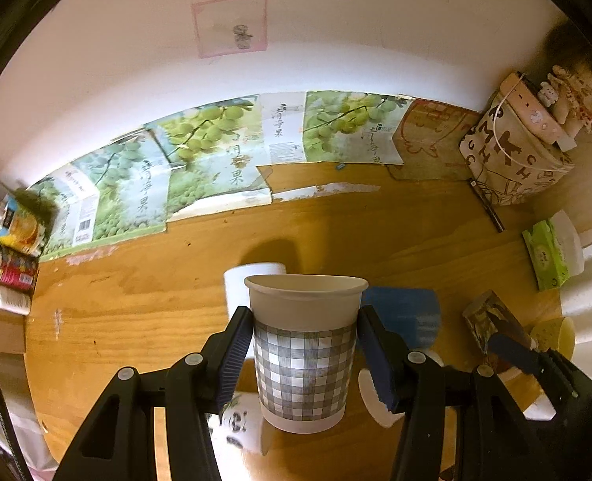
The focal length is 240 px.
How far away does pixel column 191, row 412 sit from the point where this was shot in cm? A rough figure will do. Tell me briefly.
Somewhere near 5 cm.
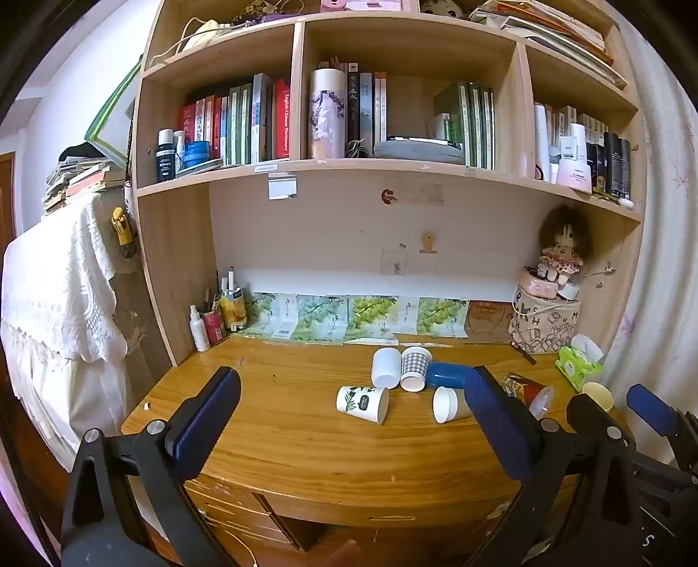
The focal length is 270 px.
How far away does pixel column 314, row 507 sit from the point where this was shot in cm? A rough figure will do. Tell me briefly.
Somewhere near 33 cm.
